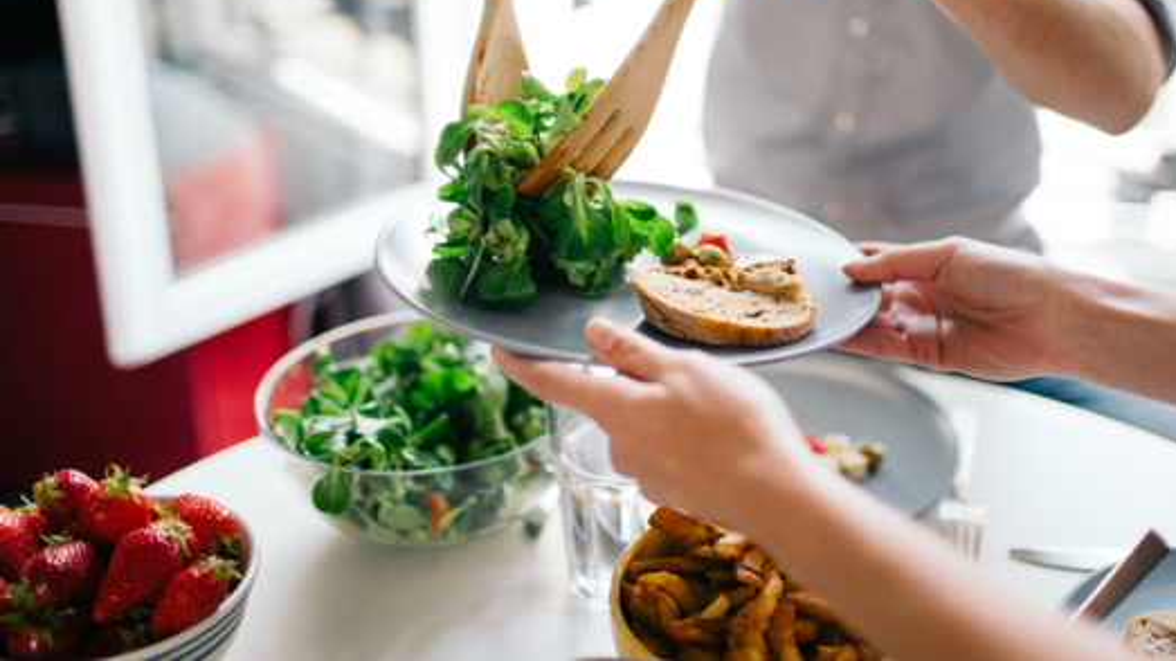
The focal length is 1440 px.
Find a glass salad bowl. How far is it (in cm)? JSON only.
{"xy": [405, 432], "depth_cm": 92.2}
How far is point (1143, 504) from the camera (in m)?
0.967
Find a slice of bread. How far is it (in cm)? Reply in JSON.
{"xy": [727, 302], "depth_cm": 84.7}
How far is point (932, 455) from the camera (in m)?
0.974
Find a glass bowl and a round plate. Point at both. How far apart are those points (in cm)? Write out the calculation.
Glass bowl: at (401, 486), depth ≈ 86.4 cm
Round plate: at (619, 304), depth ≈ 85.4 cm
Difference across the image ≈ 17.1 cm
Depth difference = 86.4 − 85.4 = 1.0 cm
Distance = √(difference across the image² + depth difference²) = √(17.1² + 1.0²) = 17.1 cm
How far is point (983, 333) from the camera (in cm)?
97.6
